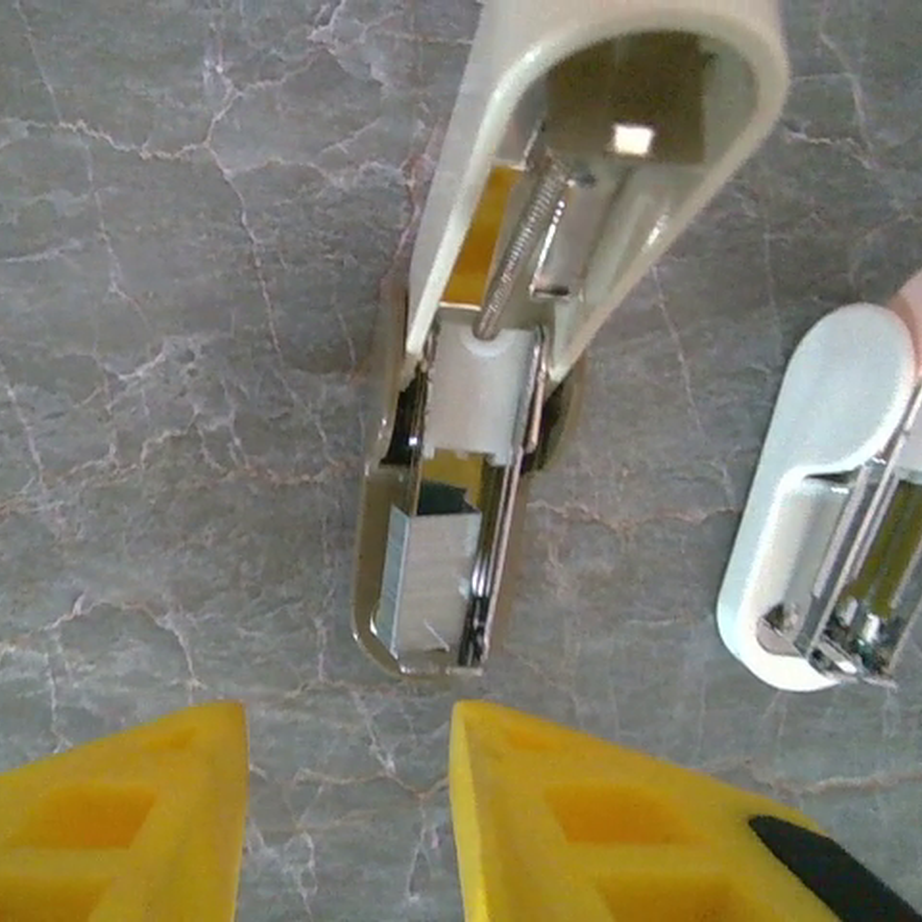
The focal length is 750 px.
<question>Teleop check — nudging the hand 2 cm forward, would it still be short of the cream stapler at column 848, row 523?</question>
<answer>yes</answer>
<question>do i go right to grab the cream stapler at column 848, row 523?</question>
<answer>yes</answer>
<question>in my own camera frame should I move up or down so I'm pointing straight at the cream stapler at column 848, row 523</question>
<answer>up</answer>
